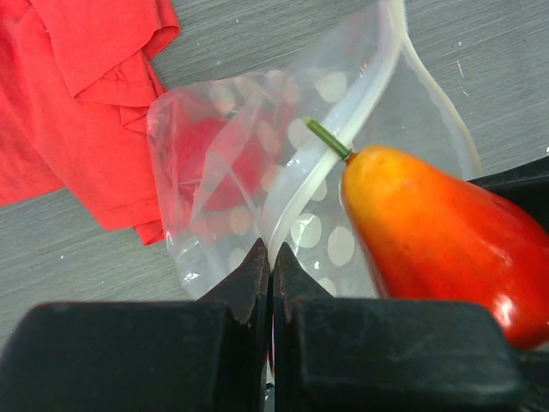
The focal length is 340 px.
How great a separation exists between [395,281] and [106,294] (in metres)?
0.33

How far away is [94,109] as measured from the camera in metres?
0.29

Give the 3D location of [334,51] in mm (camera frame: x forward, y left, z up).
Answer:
(320, -58, 149)

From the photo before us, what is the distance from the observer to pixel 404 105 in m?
0.35

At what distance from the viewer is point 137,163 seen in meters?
0.31

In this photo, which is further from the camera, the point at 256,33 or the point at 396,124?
the point at 396,124

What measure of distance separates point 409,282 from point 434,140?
300 millimetres

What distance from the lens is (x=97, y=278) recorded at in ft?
1.12

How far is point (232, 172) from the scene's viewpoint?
12.18 inches

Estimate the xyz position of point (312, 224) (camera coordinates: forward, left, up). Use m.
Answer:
(0.336, -0.038, -0.017)

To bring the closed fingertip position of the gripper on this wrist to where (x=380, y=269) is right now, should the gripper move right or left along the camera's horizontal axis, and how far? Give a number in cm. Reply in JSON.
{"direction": "right", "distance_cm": 3.7}

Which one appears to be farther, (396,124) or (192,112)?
(396,124)

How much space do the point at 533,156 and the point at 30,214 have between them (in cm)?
53.9

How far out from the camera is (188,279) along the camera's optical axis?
1.139 ft

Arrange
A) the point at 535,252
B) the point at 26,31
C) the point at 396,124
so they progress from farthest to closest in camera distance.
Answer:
the point at 396,124 → the point at 26,31 → the point at 535,252

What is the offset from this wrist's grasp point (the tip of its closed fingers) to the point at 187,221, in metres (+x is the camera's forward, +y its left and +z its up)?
(0.174, 0.082, 0.004)

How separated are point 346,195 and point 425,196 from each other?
0.03 metres

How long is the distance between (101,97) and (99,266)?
0.17 m

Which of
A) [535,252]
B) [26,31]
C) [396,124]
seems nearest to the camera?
[535,252]

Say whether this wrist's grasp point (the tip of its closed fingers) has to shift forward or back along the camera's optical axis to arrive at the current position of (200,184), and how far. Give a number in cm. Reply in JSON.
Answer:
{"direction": "forward", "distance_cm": 16.3}

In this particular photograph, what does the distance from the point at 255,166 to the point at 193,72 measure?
10.8 centimetres

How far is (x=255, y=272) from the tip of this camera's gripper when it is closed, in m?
0.05

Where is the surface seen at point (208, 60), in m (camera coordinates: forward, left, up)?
(0.319, 0.064, 0.140)

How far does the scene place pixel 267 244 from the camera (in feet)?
0.43

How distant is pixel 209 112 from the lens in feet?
1.04

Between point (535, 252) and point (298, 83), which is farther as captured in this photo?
point (298, 83)

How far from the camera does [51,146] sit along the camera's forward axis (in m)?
0.29
